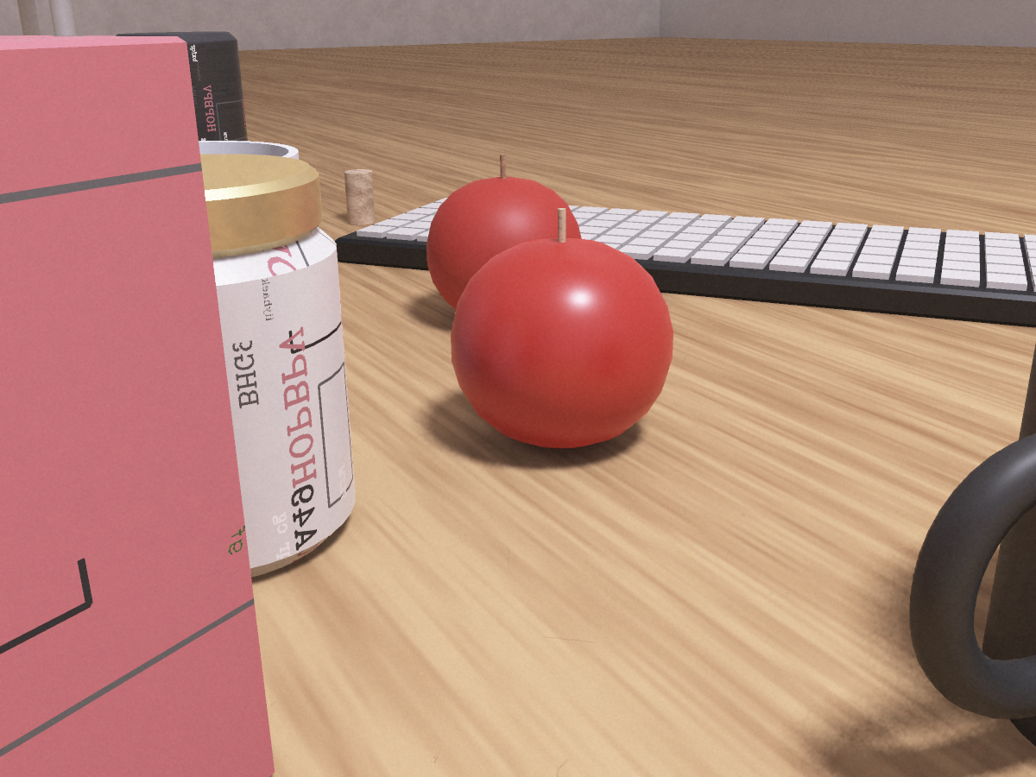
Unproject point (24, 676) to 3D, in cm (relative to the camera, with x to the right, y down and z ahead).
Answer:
(-6.8, 4.0, 14.0)

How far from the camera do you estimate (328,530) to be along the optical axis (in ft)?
0.853

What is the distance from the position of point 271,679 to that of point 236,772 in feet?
0.119

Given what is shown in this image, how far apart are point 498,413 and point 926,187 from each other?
0.589 m

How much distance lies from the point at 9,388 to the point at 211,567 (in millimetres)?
48

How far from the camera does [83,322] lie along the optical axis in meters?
0.137

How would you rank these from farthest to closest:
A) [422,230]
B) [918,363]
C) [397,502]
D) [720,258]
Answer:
[422,230] > [720,258] > [918,363] > [397,502]

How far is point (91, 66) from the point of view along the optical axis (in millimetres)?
131

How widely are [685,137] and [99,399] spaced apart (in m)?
1.009

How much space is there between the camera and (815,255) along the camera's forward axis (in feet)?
1.674

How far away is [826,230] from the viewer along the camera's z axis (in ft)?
1.811

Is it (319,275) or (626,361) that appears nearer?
(319,275)

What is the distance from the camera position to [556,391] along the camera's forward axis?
0.956 feet

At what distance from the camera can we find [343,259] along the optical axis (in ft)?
1.851

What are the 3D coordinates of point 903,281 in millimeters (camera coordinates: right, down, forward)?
(176, -49, 461)

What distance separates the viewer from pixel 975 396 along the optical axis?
36.3cm

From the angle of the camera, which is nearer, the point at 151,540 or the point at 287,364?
the point at 151,540
